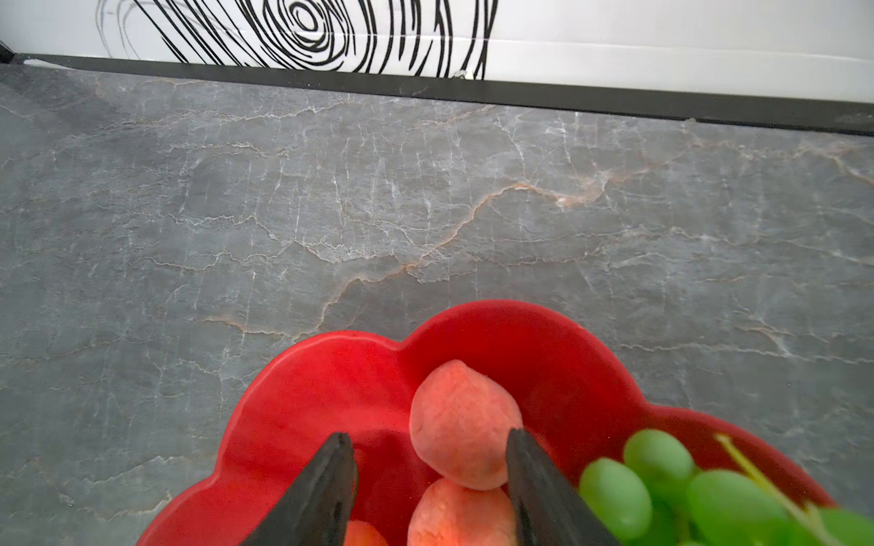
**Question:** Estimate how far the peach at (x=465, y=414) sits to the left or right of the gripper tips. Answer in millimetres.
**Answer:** 13 millimetres right

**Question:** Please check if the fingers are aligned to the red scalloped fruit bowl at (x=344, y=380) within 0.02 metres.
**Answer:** no

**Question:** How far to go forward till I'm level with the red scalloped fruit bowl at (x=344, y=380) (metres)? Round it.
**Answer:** 0.04 metres

